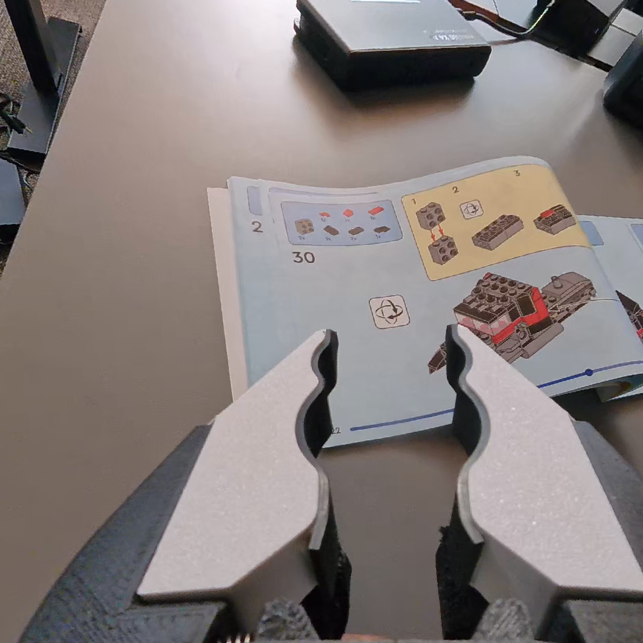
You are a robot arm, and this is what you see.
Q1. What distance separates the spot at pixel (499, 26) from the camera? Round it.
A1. Approximately 38 cm.

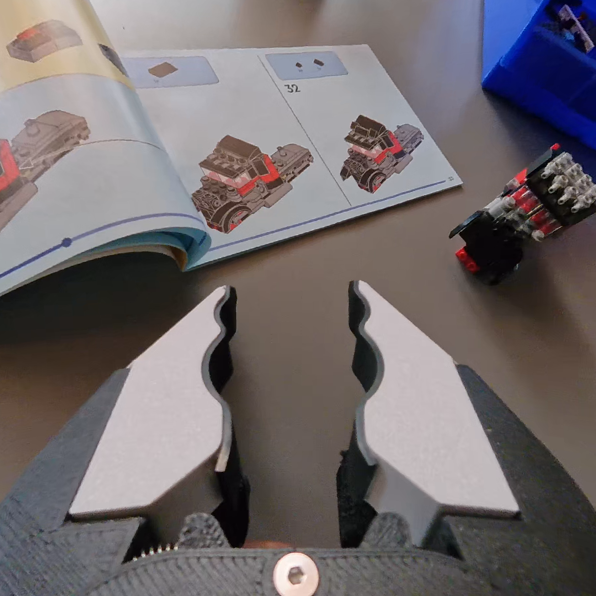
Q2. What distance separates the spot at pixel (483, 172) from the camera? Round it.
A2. Approximately 27 cm.

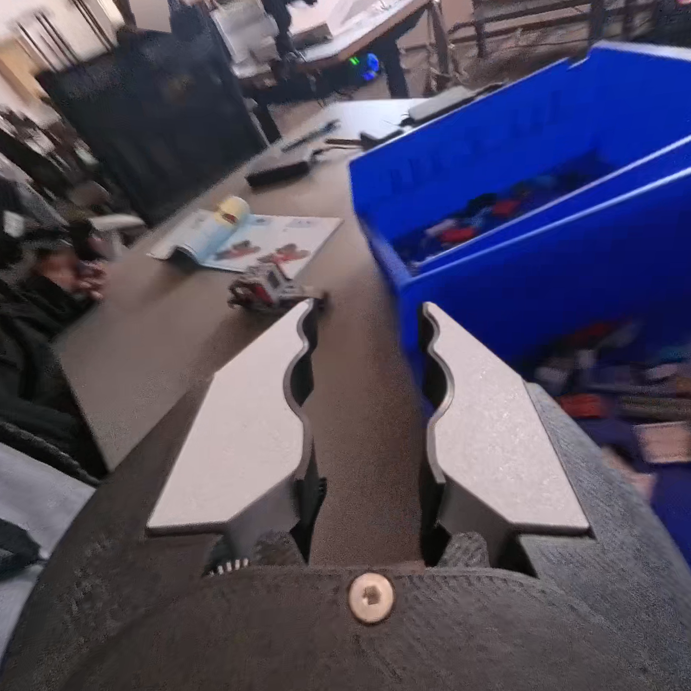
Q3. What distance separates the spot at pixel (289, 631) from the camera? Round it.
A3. Approximately 5 cm.

